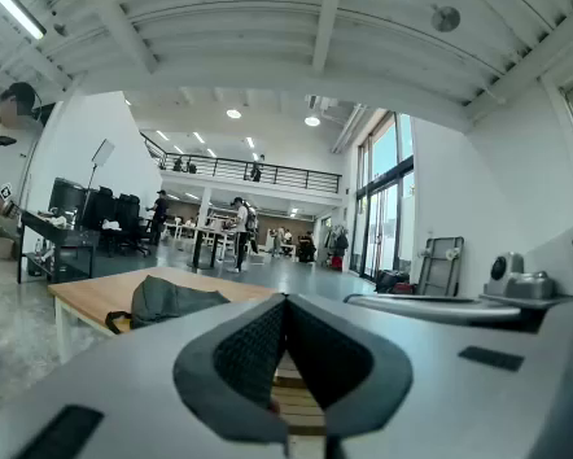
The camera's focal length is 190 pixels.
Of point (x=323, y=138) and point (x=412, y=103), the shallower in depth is point (x=412, y=103).
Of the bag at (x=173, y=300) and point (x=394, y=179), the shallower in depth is the bag at (x=173, y=300).
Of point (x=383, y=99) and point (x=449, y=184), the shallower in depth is point (x=383, y=99).
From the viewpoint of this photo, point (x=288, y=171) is 6.22 m away.
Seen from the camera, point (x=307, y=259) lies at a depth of 6.57 m.
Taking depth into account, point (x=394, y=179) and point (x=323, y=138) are 3.14 m apart.
